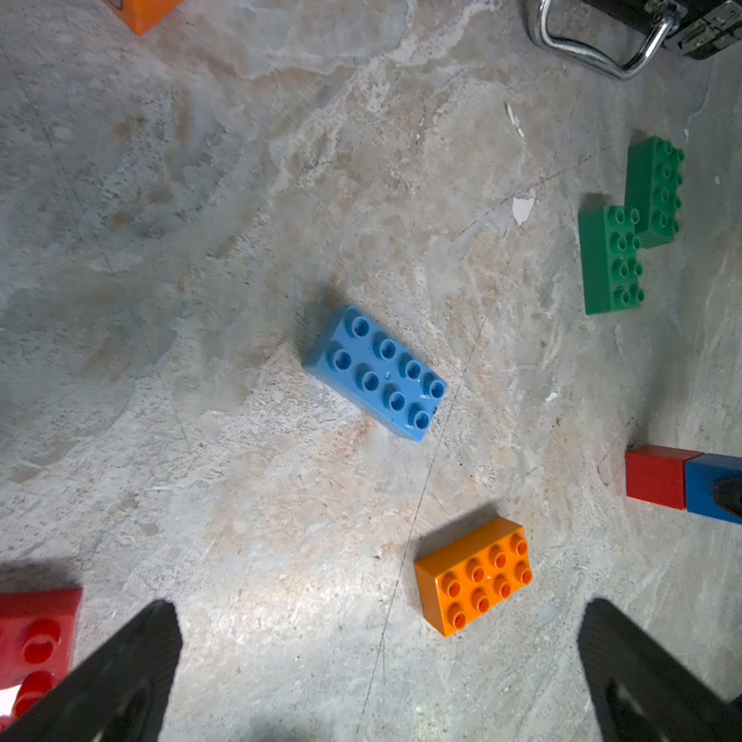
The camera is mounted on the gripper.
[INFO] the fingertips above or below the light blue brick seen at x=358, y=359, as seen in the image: below
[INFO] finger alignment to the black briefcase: right: 0.223 m, then up: 0.163 m
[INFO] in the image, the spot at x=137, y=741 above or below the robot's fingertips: below
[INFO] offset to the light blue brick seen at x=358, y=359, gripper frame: left: 0.009 m, then up: 0.012 m, then forward: 0.105 m
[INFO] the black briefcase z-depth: 0.294 m
